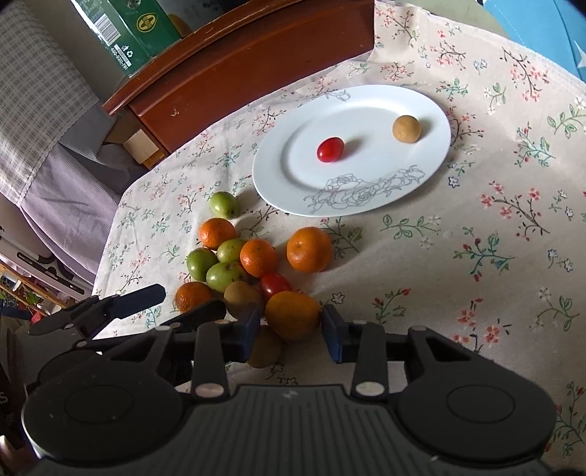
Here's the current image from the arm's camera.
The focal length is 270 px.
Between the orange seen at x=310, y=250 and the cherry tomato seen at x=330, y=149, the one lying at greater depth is the cherry tomato.
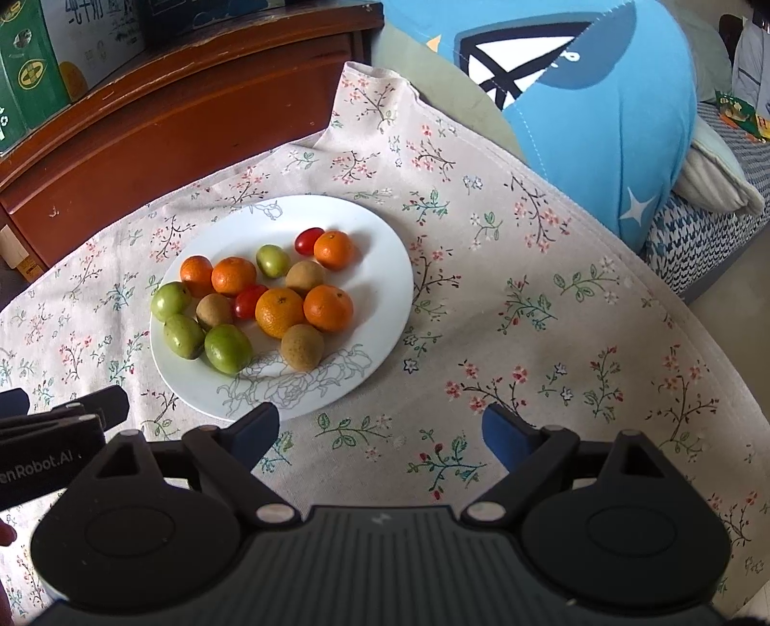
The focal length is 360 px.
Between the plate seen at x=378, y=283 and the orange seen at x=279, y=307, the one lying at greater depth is the plate.
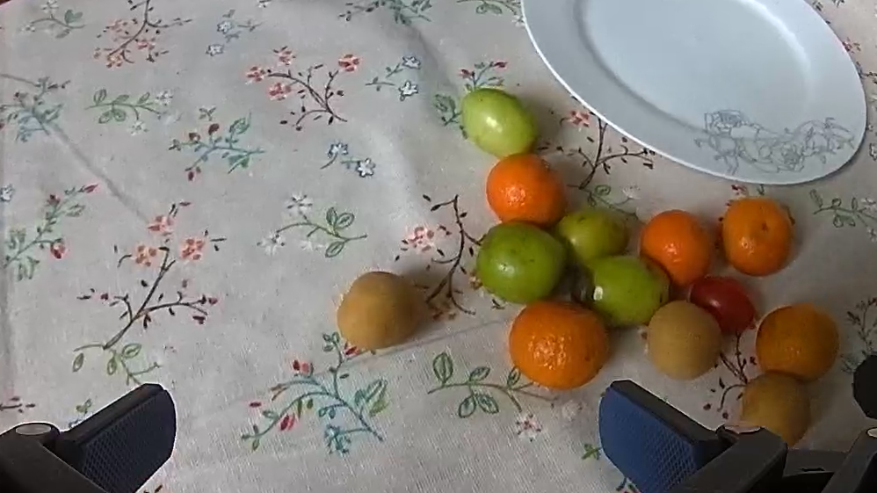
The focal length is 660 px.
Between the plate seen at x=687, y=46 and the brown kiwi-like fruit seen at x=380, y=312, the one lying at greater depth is the plate.
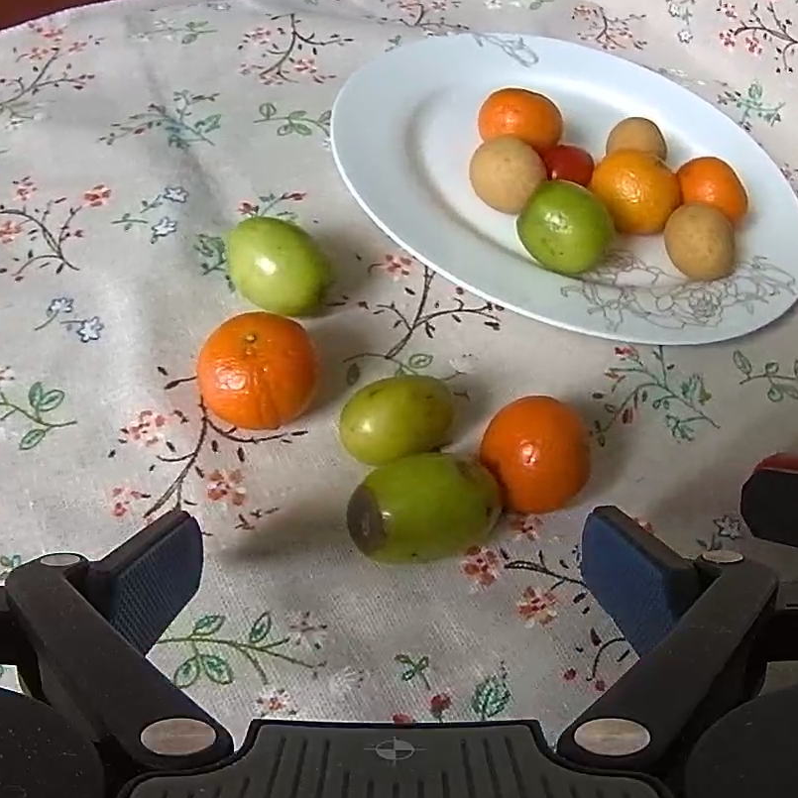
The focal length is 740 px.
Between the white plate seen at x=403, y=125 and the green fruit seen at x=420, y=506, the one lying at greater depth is the white plate.
